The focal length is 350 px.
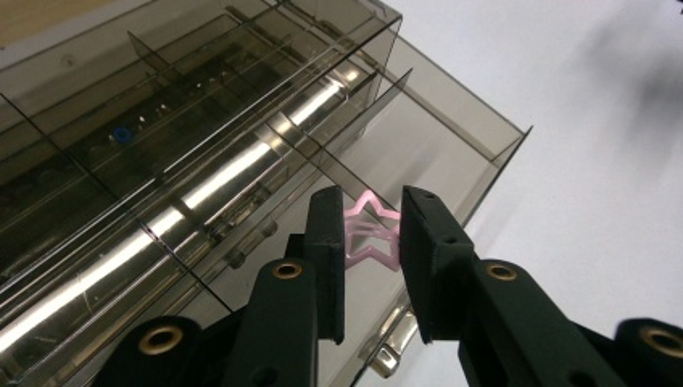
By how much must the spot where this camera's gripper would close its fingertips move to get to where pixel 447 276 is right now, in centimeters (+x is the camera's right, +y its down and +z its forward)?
(1.3, 1.0, -3.9)

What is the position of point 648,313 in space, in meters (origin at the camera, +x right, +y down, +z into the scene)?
(0.214, 0.084, 0.243)

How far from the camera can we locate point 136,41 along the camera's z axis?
0.686 ft

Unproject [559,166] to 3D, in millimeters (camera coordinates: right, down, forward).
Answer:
(182, -22, 290)

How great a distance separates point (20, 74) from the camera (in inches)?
7.01

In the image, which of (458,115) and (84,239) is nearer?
(84,239)

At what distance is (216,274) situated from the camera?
204 mm

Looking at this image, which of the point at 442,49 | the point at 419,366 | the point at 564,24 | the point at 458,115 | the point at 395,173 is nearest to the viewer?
the point at 458,115

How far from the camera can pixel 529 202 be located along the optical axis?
0.879 feet

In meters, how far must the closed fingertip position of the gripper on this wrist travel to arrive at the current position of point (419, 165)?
0.164

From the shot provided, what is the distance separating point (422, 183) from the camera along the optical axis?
26.0 centimetres

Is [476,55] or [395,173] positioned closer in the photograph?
[395,173]

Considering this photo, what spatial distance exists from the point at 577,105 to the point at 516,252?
6.96 inches

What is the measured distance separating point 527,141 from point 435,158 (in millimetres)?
90

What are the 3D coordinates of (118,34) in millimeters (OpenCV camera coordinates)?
(-129, -92, 201)

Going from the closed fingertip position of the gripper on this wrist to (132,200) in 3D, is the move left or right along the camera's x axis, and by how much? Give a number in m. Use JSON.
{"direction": "left", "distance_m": 0.077}

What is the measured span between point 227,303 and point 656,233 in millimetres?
325

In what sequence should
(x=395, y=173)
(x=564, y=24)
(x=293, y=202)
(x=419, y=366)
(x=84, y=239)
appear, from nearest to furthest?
(x=84, y=239)
(x=419, y=366)
(x=293, y=202)
(x=395, y=173)
(x=564, y=24)

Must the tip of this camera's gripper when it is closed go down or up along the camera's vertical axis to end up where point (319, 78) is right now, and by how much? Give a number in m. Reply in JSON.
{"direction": "up", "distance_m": 0.058}

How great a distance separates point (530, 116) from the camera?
310 millimetres

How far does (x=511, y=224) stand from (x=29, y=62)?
1.013 feet

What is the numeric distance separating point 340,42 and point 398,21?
0.036m

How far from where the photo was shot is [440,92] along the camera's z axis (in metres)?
0.180

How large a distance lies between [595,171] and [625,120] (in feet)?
0.271

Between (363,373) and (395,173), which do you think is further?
(395,173)

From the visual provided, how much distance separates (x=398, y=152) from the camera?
0.269 metres

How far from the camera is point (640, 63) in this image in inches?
14.59
